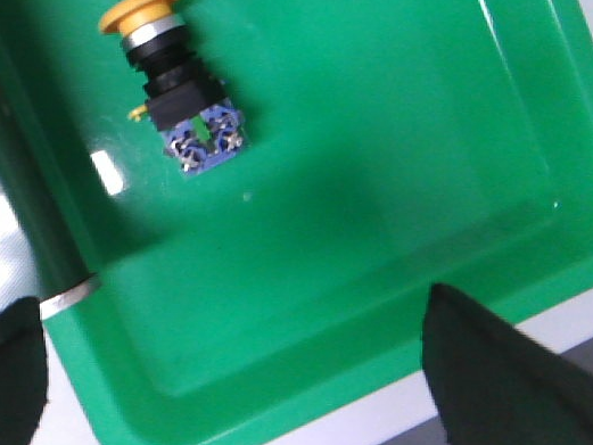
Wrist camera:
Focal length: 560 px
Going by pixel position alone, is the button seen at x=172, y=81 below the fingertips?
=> no
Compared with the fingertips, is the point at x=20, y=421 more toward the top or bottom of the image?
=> bottom
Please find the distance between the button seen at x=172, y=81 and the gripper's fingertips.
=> 0.139 meters
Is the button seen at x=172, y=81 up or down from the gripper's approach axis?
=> up
